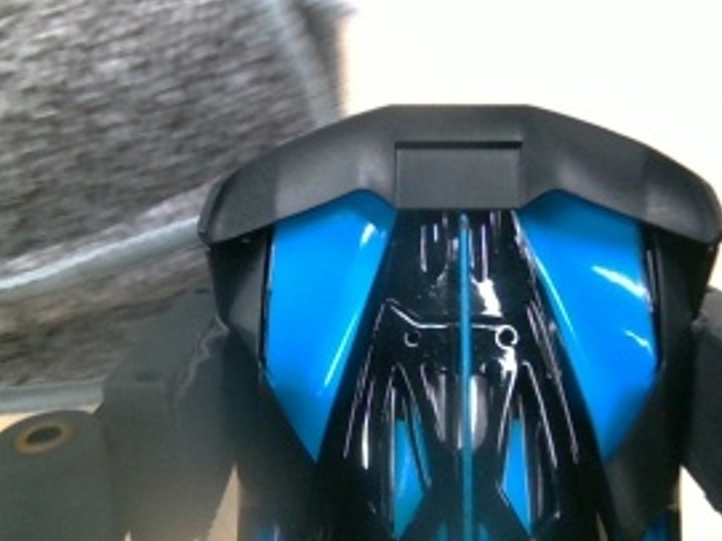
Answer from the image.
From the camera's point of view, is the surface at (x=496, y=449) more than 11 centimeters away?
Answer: No
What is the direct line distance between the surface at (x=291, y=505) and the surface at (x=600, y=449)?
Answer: About 3.9 centimeters
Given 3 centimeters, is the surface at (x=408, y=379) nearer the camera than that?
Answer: No
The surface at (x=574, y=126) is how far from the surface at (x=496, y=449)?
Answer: About 4.3 centimeters
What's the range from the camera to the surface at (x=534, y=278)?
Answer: About 7.3 centimeters
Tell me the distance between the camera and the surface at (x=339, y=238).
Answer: About 7.5 centimeters
